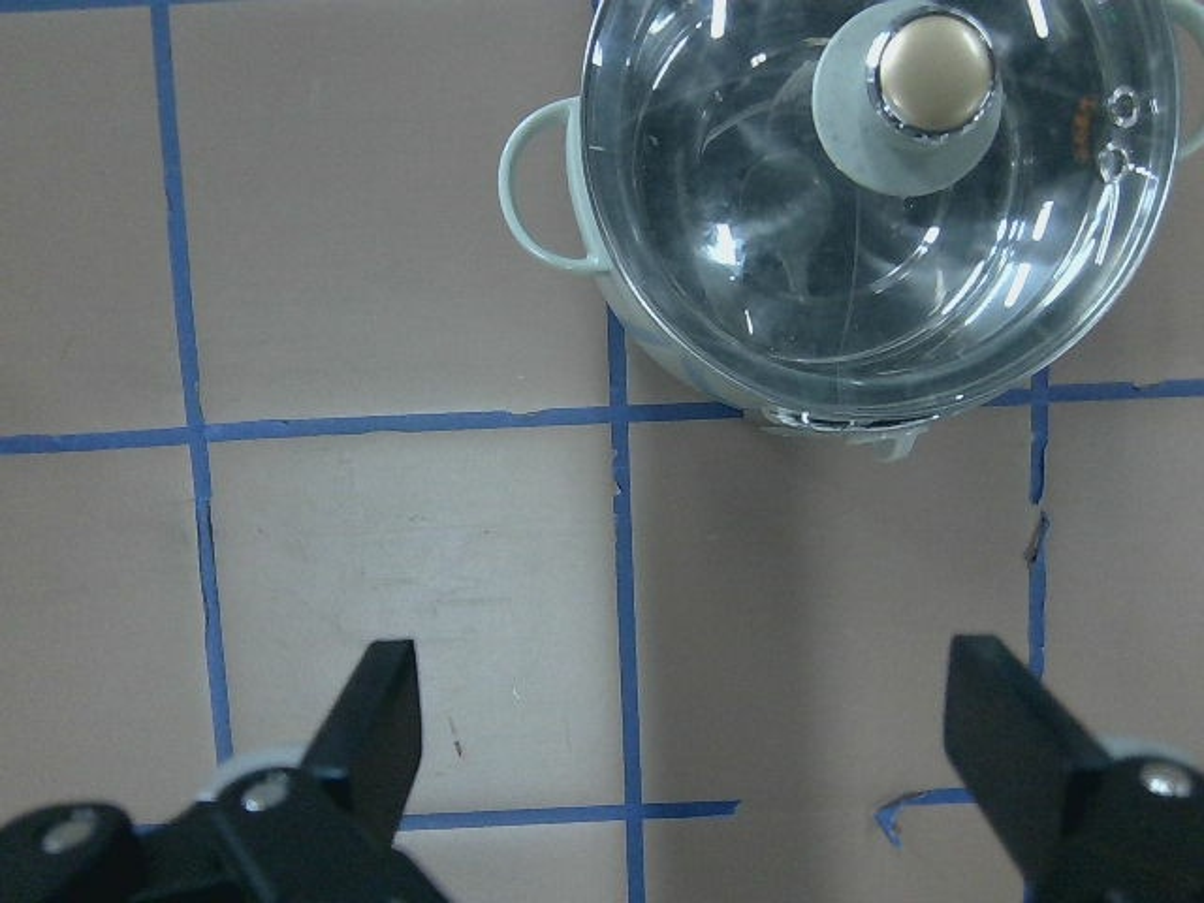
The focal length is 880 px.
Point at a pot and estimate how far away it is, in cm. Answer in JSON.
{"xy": [855, 211], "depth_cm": 43.6}
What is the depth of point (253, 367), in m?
0.490
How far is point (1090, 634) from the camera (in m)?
0.513
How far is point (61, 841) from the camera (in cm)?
9.0
